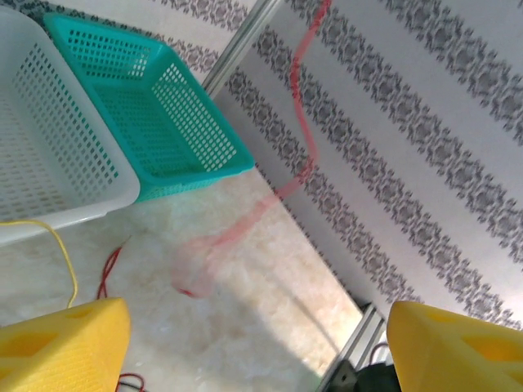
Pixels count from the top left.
- Should the end effector go left or right so it's aligned with the white basket located at (x=66, y=171)?
- Left
- Along the gripper's forward direction, how far do the fingertips have left to the white basket located at (x=66, y=171)? Spell it out.
- Fourteen inches
